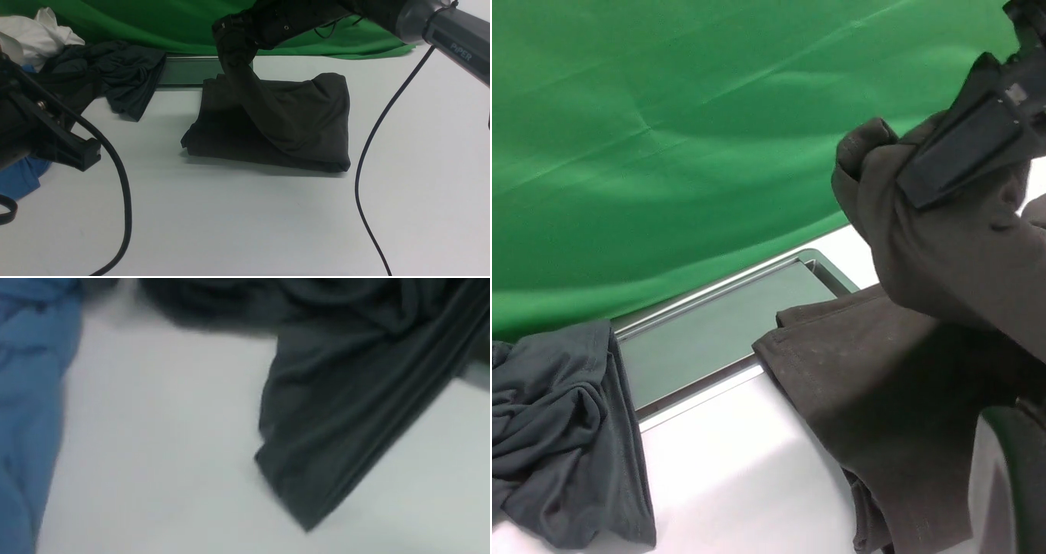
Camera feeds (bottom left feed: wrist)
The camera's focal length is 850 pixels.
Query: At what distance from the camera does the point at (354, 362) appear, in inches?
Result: 15.4 inches.
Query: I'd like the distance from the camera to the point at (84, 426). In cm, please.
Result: 49.4 centimeters.
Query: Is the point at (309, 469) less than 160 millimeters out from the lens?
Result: No.
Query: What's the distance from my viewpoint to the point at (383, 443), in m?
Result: 0.376 meters.
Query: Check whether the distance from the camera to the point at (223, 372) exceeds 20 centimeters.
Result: Yes.
